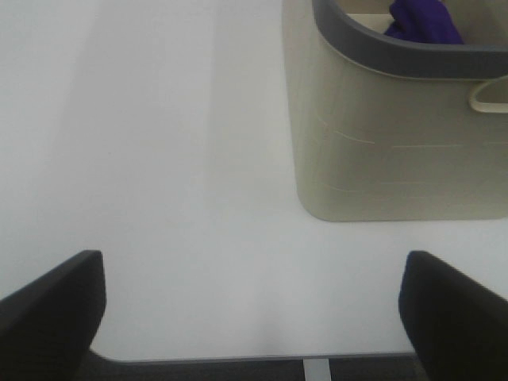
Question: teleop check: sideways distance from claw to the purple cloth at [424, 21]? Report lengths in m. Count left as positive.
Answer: -0.185

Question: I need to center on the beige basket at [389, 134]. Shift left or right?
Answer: right

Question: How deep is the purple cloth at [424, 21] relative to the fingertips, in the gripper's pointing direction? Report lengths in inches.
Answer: 13.5

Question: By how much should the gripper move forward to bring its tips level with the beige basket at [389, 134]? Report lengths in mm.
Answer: 131

